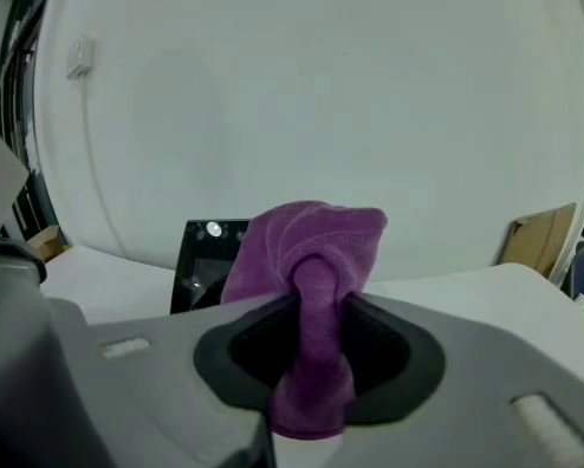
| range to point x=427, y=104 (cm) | 19 |
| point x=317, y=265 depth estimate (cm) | 10 |
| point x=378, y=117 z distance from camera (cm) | 22 |
